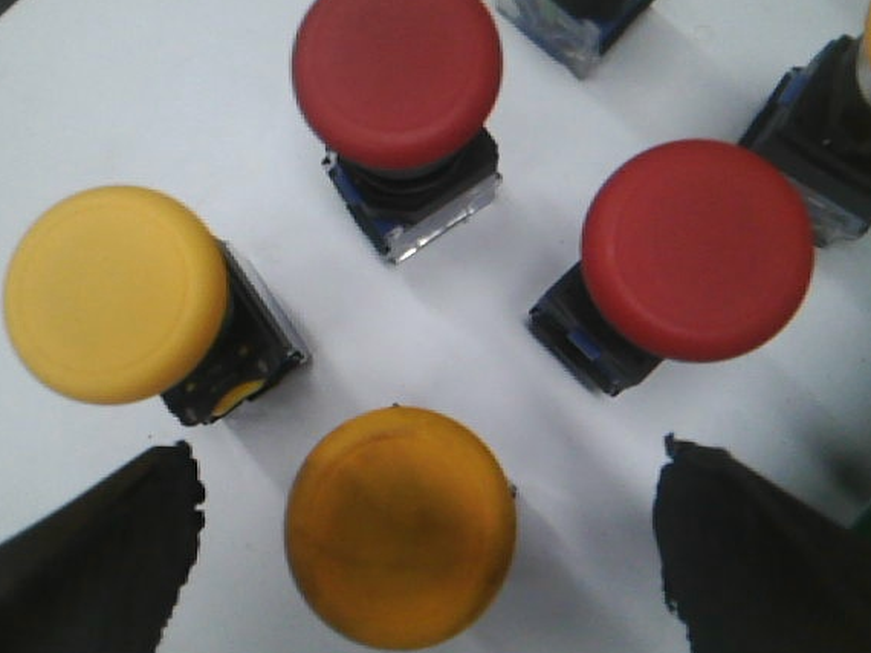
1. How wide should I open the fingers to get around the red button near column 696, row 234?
38 millimeters
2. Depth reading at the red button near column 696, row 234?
126 millimeters
